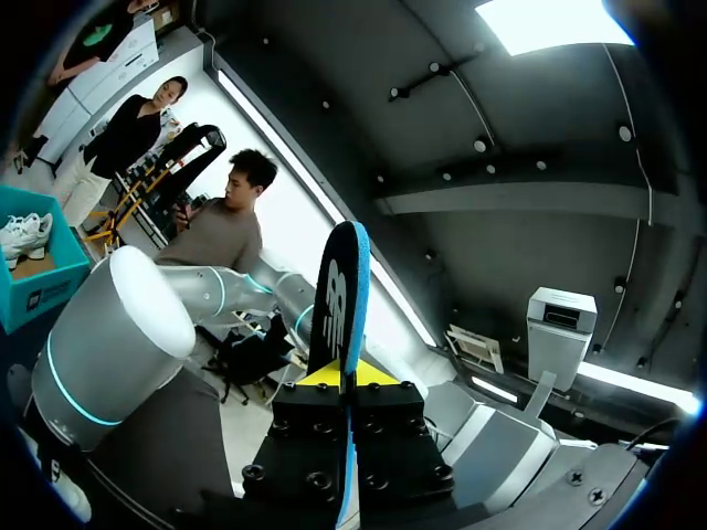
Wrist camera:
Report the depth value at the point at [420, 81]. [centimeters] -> ~159.6 cm
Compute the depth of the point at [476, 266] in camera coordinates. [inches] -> ~116.5 in
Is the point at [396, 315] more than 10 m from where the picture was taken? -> nope
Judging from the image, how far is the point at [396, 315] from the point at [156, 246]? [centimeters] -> ~392.8 cm
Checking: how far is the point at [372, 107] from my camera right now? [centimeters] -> ~227.6 cm
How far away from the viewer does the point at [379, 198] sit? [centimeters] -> ~304.8 cm
